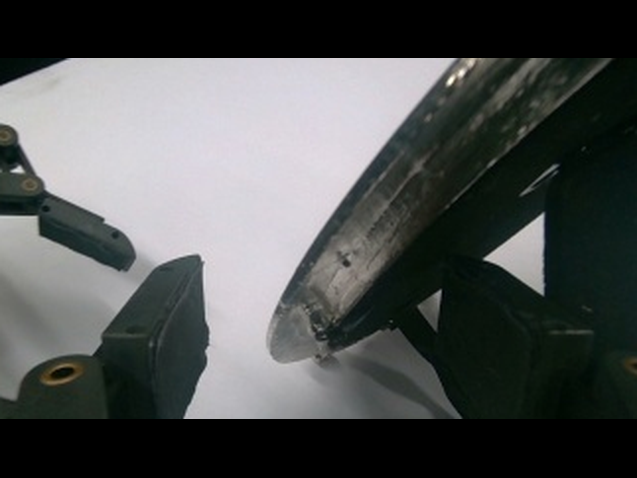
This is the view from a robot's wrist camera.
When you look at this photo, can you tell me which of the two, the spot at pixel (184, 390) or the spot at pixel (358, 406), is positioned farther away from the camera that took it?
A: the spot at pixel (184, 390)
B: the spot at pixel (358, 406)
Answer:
B
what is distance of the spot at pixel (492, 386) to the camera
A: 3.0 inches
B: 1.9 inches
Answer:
A
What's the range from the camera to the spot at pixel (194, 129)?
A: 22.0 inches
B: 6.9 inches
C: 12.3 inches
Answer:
C
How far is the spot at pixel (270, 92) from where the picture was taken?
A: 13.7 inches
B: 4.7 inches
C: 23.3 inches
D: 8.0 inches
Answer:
A
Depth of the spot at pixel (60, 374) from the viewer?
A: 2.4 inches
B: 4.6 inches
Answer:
A
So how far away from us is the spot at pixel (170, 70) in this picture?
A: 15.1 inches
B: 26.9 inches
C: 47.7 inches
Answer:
A
